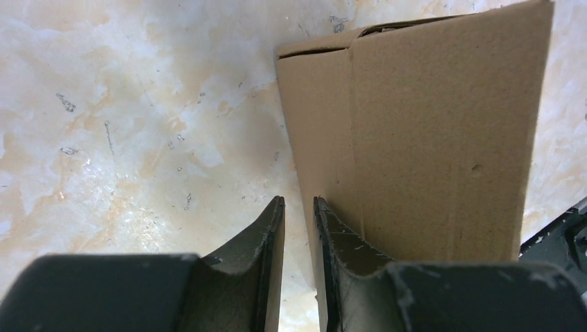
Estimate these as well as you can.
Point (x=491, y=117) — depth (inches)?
~2.5in
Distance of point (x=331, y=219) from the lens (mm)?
~115mm
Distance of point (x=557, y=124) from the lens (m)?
~0.252m
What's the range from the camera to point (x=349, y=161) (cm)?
~11.4cm
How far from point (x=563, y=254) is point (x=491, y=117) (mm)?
~351mm
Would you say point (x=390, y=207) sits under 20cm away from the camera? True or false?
true
